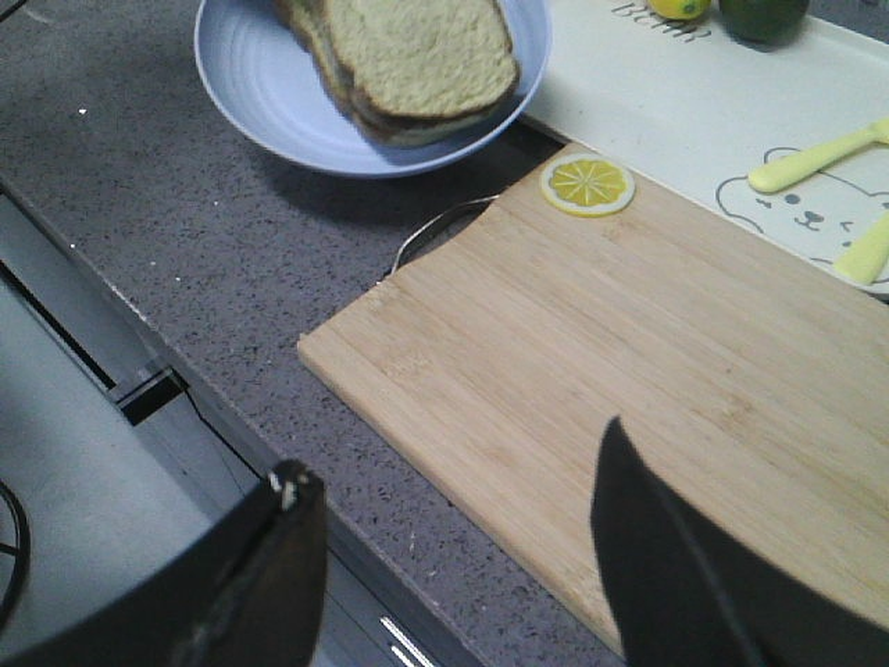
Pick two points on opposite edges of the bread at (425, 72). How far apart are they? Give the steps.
True size ~ 12.9 cm
Edges: (320, 72), (518, 72)
Apparent size = 518 - 320 = 198 px
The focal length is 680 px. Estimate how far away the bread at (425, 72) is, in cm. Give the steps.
Depth = focal length * true size / apparent size = 680 * 12.9 / 198 = 44.3 cm
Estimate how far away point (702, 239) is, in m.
0.401
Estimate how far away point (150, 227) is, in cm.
43.6
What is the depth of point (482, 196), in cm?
45.2
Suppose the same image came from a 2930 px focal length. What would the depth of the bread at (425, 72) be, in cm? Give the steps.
Depth = focal length * true size / apparent size = 2930 * 12.9 / 198 = 190.9 cm
